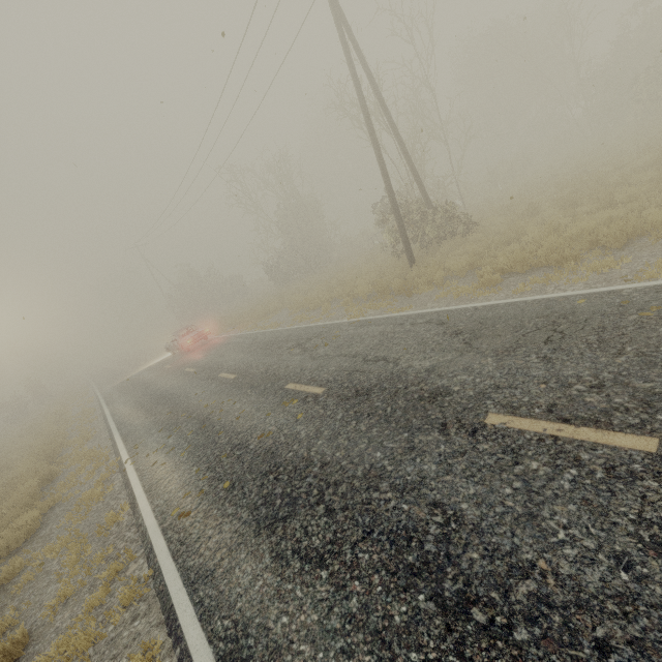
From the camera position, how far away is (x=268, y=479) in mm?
5051

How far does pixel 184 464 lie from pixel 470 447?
5783 mm

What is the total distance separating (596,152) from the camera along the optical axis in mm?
17531

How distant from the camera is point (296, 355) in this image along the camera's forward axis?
32.6ft

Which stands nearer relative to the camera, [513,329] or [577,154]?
[513,329]

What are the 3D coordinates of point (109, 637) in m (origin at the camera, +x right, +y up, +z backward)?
(-2.73, -3.78, -4.08)

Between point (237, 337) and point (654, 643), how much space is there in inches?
686

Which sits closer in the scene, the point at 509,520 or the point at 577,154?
the point at 509,520

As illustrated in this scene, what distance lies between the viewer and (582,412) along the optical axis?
3488mm

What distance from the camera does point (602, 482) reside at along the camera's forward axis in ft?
9.13

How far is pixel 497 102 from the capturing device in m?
32.0

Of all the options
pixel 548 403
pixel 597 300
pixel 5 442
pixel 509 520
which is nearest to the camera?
pixel 509 520

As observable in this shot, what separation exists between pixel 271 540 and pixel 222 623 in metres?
0.85

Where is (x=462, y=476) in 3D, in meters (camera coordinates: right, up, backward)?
(1.38, -1.52, -3.47)

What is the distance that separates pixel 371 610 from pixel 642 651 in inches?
69.4

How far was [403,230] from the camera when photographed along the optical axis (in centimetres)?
1297

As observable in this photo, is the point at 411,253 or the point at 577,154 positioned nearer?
the point at 411,253

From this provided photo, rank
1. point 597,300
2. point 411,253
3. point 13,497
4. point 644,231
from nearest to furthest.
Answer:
point 597,300
point 644,231
point 13,497
point 411,253

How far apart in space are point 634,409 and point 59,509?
11811 millimetres

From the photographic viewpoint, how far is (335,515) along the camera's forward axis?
3.82 m

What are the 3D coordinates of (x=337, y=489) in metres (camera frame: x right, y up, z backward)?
(0.08, -2.00, -4.16)
